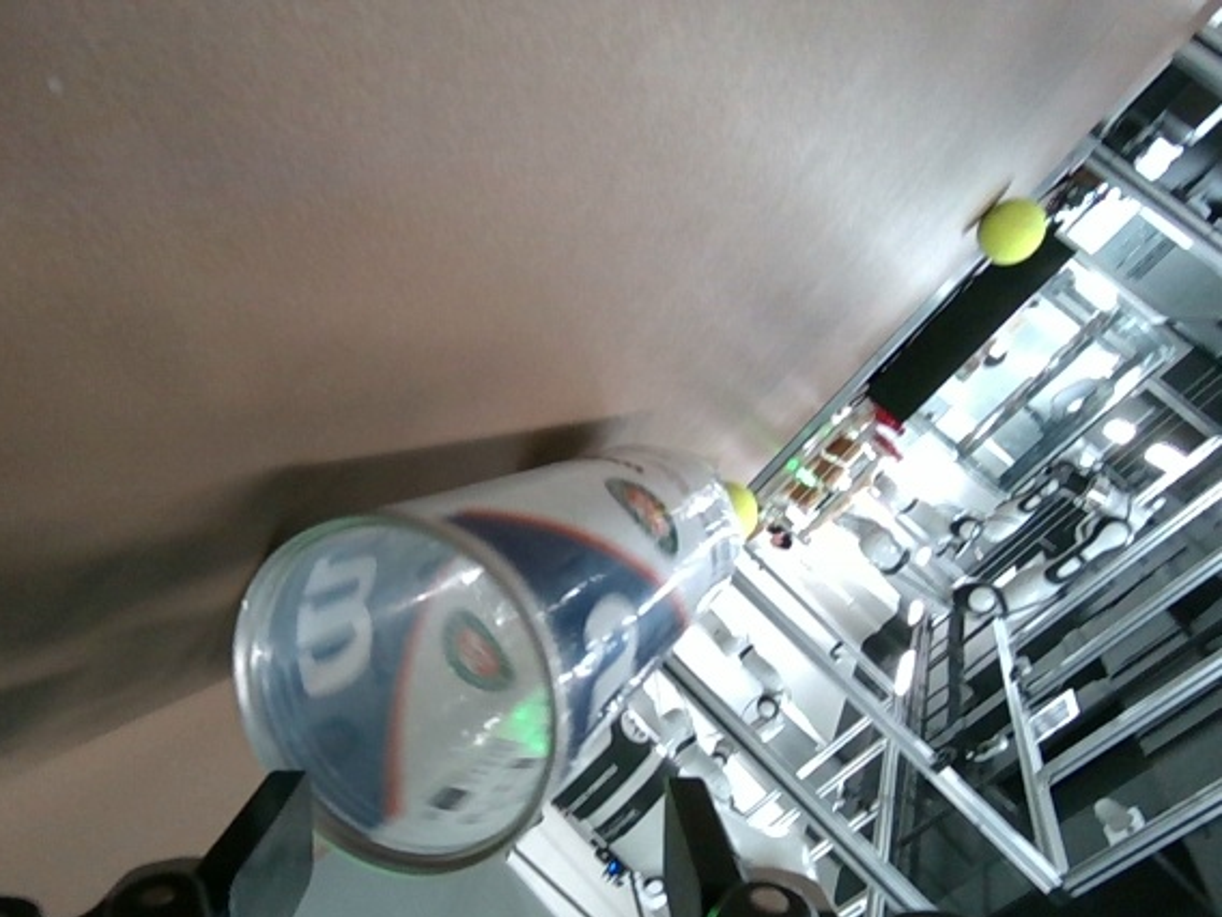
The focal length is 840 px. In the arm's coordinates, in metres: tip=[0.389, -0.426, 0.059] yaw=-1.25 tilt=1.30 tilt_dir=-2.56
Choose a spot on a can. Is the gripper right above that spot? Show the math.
Can: at (435, 646)
Going straight down, the gripper lands at: (482, 835)
Offset right in the picture ≈ 0.019 m, ignoring height (the point only appears left of the landing spot because of the viewpoint)
Offset up in the picture ≈ -0.012 m, ignoring height (the point only appears above the landing spot because of the viewpoint)
Picture right, in the arm's axes = (cos(yaw), sin(yaw)) = (cos(-1.25), sin(-1.25)) = (0.315, -0.949)
Picture up, in the arm's axes = (-sin(yaw), cos(yaw)) = (0.949, 0.315)
Move = offset right × picture right + offset up × picture up = 0.019 × (0.315, -0.949) + (-0.012) × (0.949, 0.315) = (-0.005, -0.022) m
Goal = tip + move = (0.389, -0.426) + (-0.005, -0.022) = (0.384, -0.448) m
Distance to move = √((-0.005)² + (-0.022)²) = 0.023 m
Lined up (within 0.02 m)? 0.023 ≥ 0.02, so no
